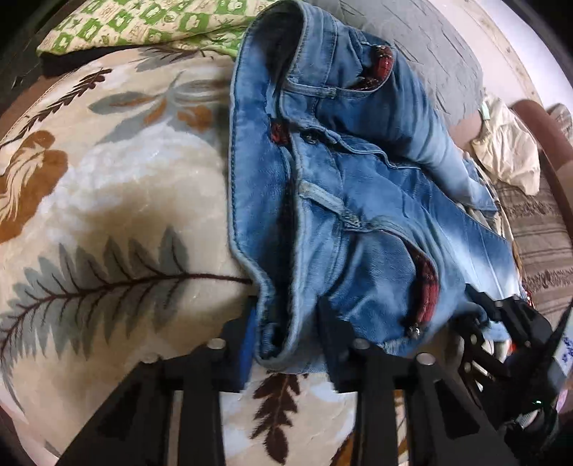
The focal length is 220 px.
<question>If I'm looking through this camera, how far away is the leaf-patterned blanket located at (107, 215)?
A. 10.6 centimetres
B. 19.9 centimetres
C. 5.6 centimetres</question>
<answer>A.</answer>
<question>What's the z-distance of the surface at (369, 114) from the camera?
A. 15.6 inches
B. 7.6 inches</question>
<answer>B.</answer>
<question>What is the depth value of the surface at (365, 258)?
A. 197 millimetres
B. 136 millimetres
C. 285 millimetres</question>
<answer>B.</answer>
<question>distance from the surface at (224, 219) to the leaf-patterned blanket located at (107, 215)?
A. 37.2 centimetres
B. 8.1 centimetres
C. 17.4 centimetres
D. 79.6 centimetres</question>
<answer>B.</answer>
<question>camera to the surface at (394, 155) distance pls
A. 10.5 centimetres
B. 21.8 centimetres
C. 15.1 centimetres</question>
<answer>B.</answer>
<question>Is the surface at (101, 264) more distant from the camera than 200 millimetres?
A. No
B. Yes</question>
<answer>A.</answer>
